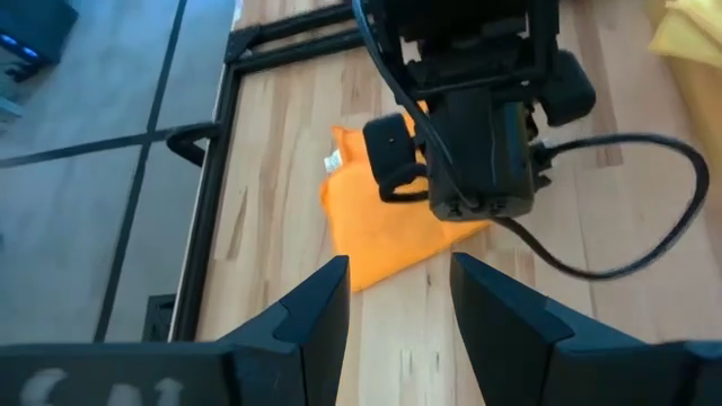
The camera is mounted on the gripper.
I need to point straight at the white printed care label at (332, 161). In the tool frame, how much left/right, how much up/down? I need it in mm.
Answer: You'd move 52 millimeters to the left and 49 millimeters down.
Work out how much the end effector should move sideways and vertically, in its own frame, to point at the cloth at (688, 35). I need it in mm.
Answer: In the gripper's own frame, pointing the fingers straight at the cloth at (688, 35) calls for a shift of 255 millimeters to the right and 86 millimeters up.
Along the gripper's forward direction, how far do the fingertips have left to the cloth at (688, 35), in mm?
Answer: The cloth at (688, 35): 231 millimeters.
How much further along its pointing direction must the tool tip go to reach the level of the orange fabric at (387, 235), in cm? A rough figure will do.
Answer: About 27 centimeters along the axis.
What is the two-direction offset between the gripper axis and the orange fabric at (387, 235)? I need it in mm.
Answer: To center the orange fabric at (387, 235) on the tool axis, the gripper moves 14 millimeters to the right and 112 millimeters down.
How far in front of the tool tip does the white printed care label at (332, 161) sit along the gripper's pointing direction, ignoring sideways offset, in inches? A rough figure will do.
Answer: 14 inches ahead.
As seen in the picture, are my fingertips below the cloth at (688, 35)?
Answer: Yes.
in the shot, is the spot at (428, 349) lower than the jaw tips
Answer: Yes.
